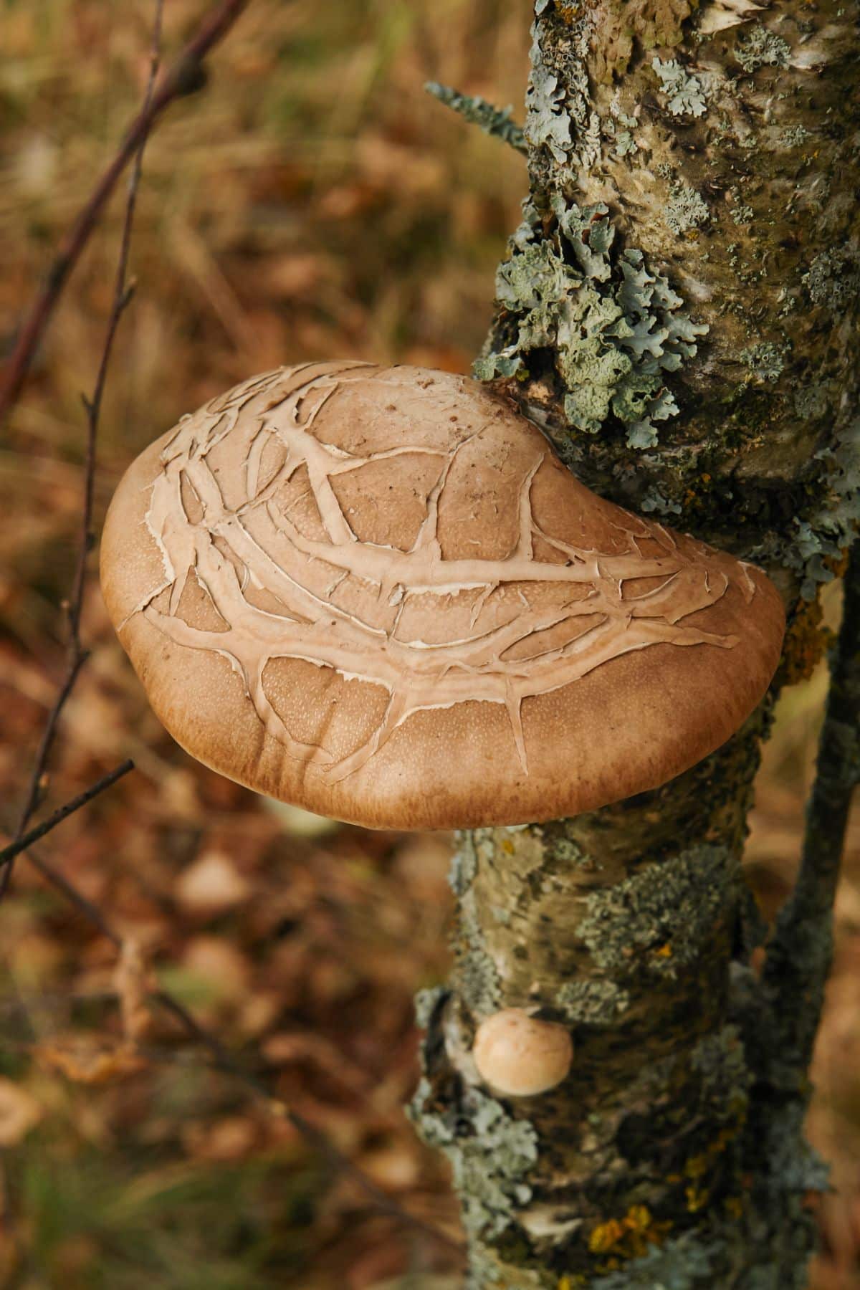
What's the z-distance of the foliose lichen patch at (592,320) from the camera in cm? 30.7 centimetres
I'd like the distance from the camera to the spot at pixel (511,451). (Unit: cm) 31.9 centimetres
Work out how far the mushroom cap at (422,605) is from the camera's viewpoint. (Unit: cm) 30.5 centimetres
The mushroom cap at (422,605) from the foliose lichen patch at (592,320), distance in cm? 6.4 centimetres
How far does the camera sit from the spot at pixel (370,626) in cm? 30.5 centimetres
Tell me the distance from the viewpoint to the spot at pixel (680,46). (Unit: cm) 28.3 centimetres
i need the depth for the spot at pixel (247,767)
(Unit: cm) 30.8 centimetres
